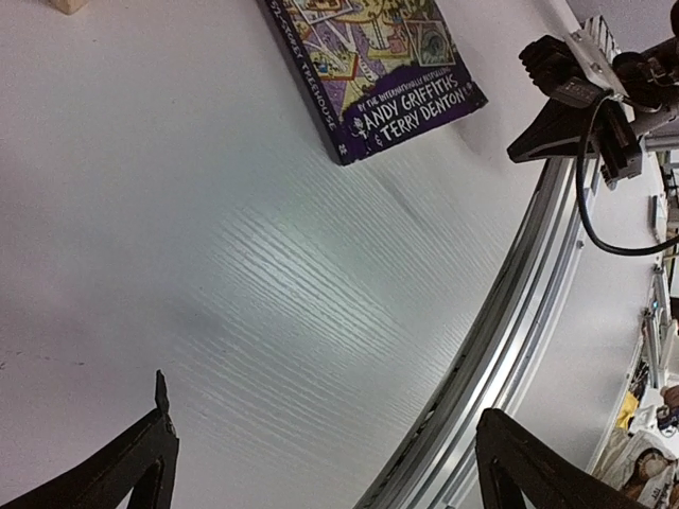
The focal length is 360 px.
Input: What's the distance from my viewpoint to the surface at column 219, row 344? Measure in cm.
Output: The surface at column 219, row 344 sits about 19.6 centimetres away.
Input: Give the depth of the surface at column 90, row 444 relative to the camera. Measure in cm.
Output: About 15.9 centimetres.
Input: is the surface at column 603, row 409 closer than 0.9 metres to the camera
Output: Yes.
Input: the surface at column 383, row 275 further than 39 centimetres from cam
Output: No.
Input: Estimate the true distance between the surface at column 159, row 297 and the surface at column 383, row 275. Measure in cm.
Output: Looks like 14.5 centimetres.
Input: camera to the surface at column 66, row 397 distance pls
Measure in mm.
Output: It's roughly 154 millimetres from the lens.
